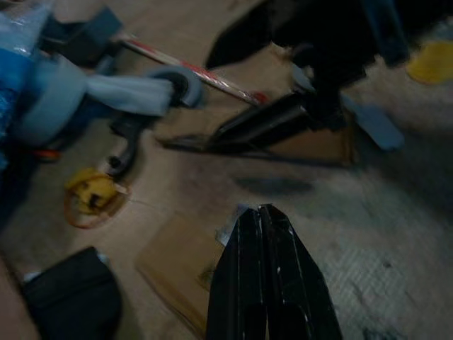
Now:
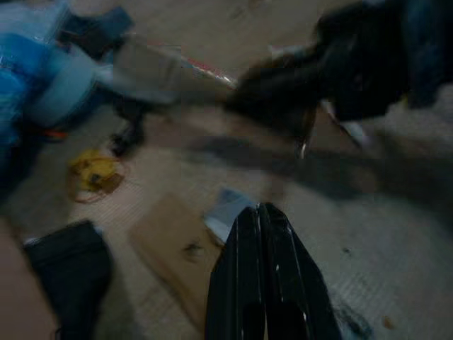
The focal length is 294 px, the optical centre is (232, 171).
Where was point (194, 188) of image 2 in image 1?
[203, 203]
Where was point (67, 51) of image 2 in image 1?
[53, 61]
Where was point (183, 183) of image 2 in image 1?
[191, 198]
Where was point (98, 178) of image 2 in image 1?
[99, 199]
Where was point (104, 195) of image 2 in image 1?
[106, 218]
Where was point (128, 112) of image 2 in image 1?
[124, 123]
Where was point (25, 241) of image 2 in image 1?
[23, 278]
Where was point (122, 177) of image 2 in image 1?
[125, 196]
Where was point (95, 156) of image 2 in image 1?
[94, 175]
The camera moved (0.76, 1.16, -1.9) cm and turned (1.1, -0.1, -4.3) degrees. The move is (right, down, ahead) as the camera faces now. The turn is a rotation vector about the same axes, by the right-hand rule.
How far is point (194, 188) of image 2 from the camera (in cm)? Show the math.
In image 1: (203, 203)
Lens distortion: small
Corrected for the turn = (203, 203) rotated by (-1.1, 0.1, 4.3) degrees = (201, 206)
Disparity in y = 206 − 188 = 18 px
Pixels from centre = 206 − 171 = 35 px
Depth = (focal length × move down − pixels from centre × move ahead) ÷ disparity = (294 × 1.16 − 35 × (-1.9)) ÷ 18 = (341.04 − (-66.5)) ÷ 18 = 407.54 ÷ 18 = 22.6 cm
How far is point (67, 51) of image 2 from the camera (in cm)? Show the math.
In image 1: (53, 61)
Lens distortion: small
Corrected for the turn = (53, 61) rotated by (-1.1, 0.1, 4.3) degrees = (63, 55)
Disparity in x = 63 − 67 = -4 px, too small to triangulate
Depth by eye ≈ 25.9 cm
